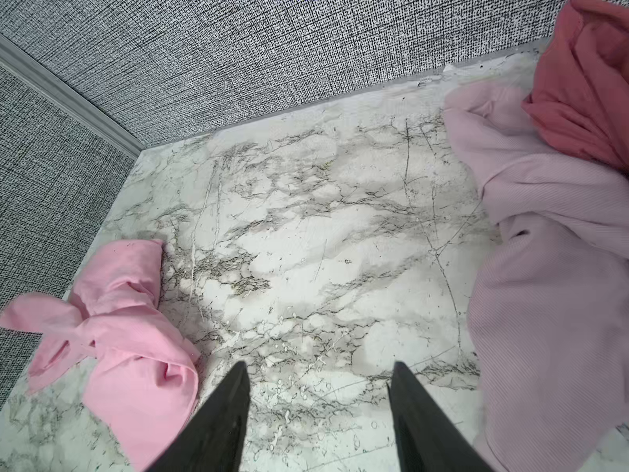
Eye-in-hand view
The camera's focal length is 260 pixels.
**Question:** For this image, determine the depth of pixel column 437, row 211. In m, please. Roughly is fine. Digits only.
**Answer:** 0.30

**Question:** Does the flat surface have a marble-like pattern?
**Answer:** Yes, it does

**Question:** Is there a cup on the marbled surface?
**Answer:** No, there is no cup on the surface.

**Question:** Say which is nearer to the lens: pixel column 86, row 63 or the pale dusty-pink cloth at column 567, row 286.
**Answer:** pale dusty-pink cloth at column 567, row 286

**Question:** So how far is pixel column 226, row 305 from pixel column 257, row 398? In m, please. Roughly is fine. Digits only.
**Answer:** 0.12

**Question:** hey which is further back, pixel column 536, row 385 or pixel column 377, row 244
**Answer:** pixel column 377, row 244

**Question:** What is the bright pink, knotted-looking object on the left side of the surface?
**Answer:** A pink cloth

